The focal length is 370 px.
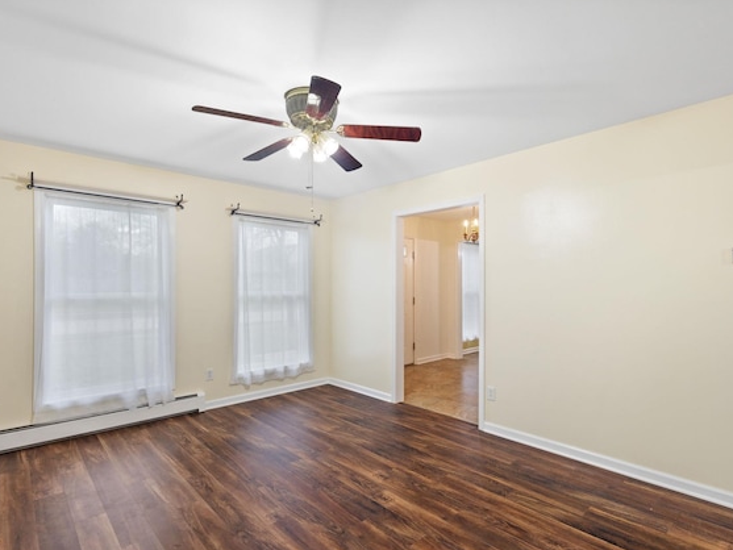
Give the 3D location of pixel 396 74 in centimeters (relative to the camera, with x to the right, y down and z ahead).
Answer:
(18, -114, 211)

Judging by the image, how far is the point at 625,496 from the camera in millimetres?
2324

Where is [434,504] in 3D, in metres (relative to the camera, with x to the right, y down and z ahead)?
(0.43, 1.43, 2.30)

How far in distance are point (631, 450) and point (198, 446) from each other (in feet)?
11.1

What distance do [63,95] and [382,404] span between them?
384 cm

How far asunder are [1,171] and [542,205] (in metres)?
4.51

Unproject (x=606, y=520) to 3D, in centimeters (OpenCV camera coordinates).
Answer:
(139, 142, 210)

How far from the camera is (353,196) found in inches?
196

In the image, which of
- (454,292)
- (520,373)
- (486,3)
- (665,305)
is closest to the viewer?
(486,3)

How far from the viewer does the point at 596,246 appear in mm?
2796

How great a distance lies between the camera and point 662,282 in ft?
8.13

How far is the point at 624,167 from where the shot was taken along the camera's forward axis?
266 cm

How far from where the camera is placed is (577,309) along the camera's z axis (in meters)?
2.89

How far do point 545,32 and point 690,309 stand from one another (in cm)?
199

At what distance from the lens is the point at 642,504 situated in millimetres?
2234

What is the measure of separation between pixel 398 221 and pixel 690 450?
3.22 m

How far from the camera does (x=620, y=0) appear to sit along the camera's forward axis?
5.03 ft

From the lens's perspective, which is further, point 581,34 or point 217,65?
point 217,65

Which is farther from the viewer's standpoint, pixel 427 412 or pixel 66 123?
pixel 427 412

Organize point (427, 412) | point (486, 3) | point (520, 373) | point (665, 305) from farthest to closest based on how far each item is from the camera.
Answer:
1. point (427, 412)
2. point (520, 373)
3. point (665, 305)
4. point (486, 3)

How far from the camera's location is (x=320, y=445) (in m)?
3.21

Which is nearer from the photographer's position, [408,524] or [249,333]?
[408,524]

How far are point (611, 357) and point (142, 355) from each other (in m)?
4.17
